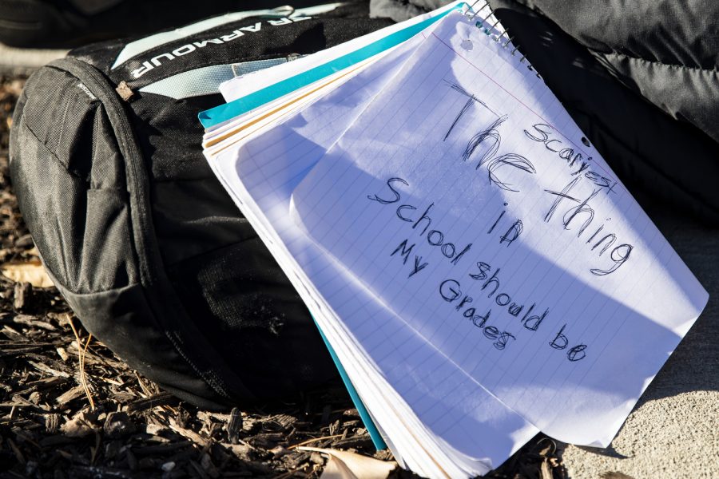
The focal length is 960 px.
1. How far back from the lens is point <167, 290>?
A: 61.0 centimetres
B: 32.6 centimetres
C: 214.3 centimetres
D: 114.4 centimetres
A
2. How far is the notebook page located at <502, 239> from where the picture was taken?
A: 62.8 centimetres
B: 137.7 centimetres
A
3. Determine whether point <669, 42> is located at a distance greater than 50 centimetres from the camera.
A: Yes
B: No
A
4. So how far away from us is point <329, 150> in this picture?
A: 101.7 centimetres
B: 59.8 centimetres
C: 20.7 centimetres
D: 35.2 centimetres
B
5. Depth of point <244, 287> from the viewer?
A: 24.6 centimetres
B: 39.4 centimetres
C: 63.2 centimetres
C
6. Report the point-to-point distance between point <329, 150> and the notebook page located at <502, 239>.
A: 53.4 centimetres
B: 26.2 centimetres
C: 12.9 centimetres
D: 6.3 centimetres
C
